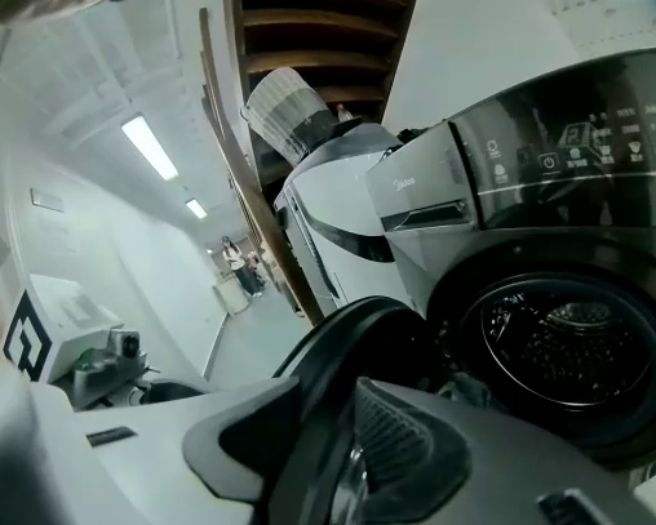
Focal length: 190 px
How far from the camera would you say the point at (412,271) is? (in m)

0.36 m

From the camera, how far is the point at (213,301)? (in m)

3.57 m

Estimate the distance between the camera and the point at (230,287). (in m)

3.97 m

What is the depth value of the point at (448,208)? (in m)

0.23 m

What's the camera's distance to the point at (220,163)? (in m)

2.98 m

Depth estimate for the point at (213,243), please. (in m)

5.18 m

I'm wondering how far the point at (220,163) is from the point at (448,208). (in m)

3.78 m

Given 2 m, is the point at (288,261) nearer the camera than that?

Yes

